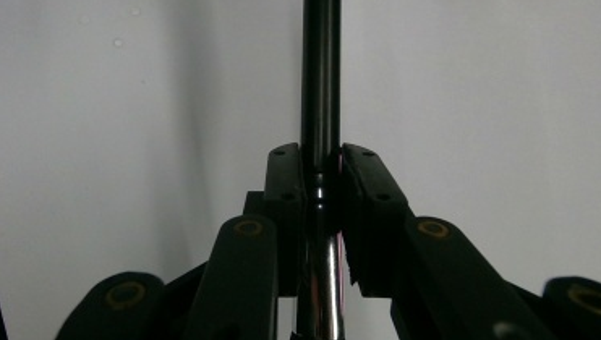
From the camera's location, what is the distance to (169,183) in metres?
0.149

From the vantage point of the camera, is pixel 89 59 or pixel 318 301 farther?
pixel 89 59

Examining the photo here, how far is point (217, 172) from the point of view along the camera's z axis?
15.7 cm

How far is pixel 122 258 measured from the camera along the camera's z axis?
0.143 meters

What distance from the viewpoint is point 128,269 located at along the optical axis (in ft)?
0.472

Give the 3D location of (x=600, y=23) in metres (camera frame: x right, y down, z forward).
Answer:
(0.228, -0.112, 0.271)

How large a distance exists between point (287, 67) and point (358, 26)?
48mm

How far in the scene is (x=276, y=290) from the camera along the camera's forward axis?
60 mm

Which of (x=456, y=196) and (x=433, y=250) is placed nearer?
(x=433, y=250)

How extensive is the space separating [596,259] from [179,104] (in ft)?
1.044

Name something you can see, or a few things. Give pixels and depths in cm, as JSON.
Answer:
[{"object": "pen", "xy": [321, 47], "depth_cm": 9.0}]

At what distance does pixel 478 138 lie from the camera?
0.221 meters

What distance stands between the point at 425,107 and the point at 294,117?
3.23 inches

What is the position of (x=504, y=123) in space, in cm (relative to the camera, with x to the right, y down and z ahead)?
(13.2, -3.0, 23.0)

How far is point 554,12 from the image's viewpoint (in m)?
0.249

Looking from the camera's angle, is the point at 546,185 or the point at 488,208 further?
the point at 546,185

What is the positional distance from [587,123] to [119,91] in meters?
0.315

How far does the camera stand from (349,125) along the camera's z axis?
18.3 cm
